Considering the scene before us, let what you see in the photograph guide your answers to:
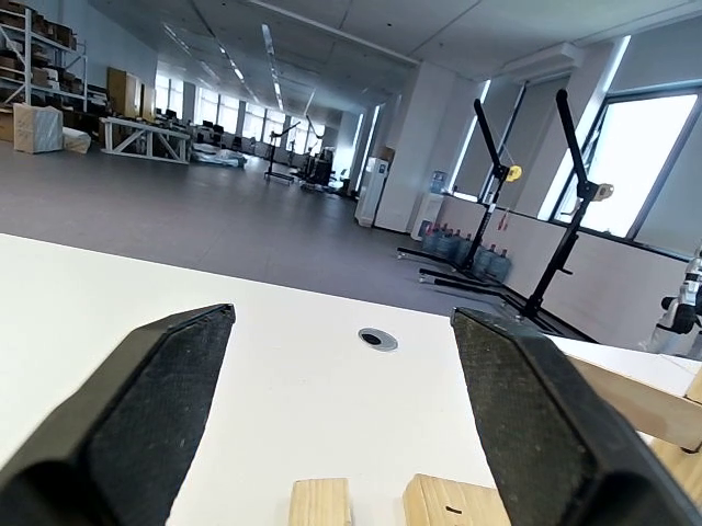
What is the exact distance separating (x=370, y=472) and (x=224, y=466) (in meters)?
0.106

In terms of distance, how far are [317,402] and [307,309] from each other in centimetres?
19.0

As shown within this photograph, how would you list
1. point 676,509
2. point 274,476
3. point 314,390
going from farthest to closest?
1. point 314,390
2. point 274,476
3. point 676,509

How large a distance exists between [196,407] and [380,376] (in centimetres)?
31.4

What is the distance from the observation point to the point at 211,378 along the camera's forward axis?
3.44 inches

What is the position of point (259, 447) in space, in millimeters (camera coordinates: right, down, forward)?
(-68, 119, 248)

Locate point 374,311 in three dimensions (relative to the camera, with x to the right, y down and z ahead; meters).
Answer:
(0.038, 0.041, 0.536)

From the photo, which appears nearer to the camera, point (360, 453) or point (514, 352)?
point (514, 352)

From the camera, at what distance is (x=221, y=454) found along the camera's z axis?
0.768 ft

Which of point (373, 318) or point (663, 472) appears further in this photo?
point (373, 318)

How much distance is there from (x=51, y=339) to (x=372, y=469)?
0.296m

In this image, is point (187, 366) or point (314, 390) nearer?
point (187, 366)

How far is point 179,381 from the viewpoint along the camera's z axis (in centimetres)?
7.1

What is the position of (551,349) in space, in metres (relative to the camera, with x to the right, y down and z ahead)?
(0.041, 0.013, 0.068)

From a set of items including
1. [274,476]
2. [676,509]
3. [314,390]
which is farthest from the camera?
[314,390]

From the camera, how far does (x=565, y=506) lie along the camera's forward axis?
67mm

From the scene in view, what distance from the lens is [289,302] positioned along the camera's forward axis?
484 millimetres

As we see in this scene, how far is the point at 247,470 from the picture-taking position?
9.00 inches

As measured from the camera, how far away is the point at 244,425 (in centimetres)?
26.2

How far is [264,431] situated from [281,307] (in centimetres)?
21.9

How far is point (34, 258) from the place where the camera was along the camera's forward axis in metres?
0.407

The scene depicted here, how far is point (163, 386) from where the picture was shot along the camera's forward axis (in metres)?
0.065

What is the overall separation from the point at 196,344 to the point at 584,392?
8.4cm
